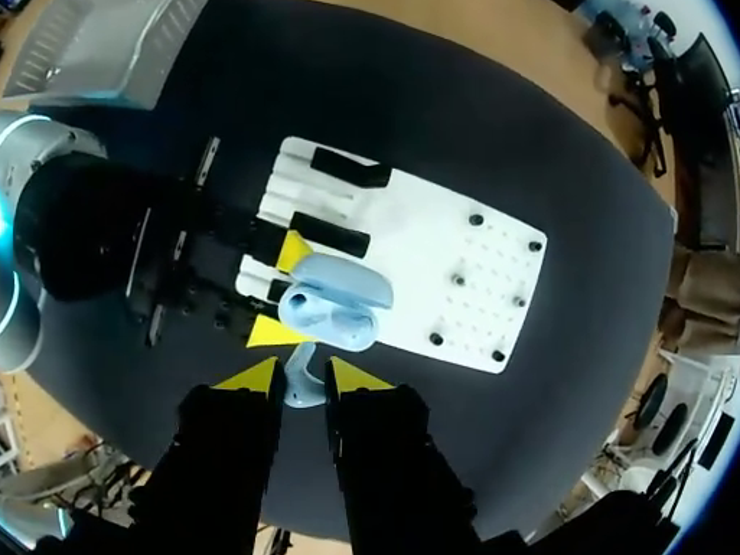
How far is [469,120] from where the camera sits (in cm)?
28.3

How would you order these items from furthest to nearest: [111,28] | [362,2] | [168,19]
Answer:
[362,2]
[111,28]
[168,19]

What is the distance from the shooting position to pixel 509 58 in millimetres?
1004

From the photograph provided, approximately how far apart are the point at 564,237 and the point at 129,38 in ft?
2.082

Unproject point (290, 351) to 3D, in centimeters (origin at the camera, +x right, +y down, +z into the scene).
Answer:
(-7.6, 7.3, 28.8)

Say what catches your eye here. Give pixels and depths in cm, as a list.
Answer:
- earbud (297,385): 10.1 cm

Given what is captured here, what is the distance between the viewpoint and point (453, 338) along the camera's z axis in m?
0.299

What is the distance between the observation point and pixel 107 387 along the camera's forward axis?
0.880 ft

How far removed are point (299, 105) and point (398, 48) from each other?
13.4cm

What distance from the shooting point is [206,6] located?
22.7 cm

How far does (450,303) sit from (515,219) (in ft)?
0.369

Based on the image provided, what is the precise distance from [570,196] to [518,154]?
3.55 inches

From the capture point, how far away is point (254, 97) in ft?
0.835

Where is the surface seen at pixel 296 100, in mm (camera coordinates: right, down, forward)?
(-68, -176, 260)

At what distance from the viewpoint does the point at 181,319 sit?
0.886 feet

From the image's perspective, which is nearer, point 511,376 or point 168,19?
point 168,19

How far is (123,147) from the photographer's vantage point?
0.239 m
